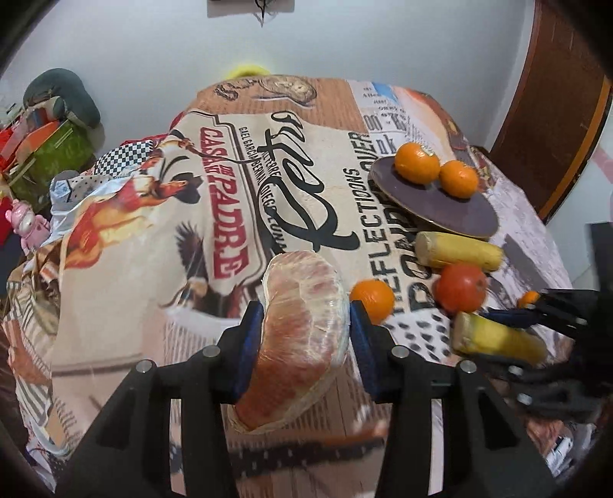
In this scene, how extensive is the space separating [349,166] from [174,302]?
27.7cm

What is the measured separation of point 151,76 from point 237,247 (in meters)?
1.254

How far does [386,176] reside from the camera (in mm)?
294

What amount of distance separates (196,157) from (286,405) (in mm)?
289

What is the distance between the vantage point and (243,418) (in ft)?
0.281

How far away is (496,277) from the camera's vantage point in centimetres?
20.9

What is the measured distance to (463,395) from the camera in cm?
5.0

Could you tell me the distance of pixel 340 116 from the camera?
0.409m

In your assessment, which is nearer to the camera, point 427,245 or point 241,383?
point 241,383

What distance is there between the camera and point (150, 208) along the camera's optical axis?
188mm

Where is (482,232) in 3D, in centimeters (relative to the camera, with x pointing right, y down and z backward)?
(21.0, -1.8, -22.5)

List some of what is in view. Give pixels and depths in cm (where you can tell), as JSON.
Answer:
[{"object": "green box", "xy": [53, 153]}, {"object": "wooden door", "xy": [552, 114]}, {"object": "pink toy", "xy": [28, 226]}, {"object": "printed newspaper-pattern cloth", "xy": [215, 214], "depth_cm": 21.2}, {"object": "plastic-wrapped pomelo wedge", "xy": [302, 337], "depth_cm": 10.3}]

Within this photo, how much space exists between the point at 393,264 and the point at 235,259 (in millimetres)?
145

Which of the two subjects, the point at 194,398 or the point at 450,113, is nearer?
the point at 194,398

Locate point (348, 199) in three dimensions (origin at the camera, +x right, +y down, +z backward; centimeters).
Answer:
(4.6, -5.4, -26.0)

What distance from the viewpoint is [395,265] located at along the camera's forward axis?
209mm

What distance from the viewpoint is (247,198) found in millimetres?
254

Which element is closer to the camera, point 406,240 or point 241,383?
point 241,383
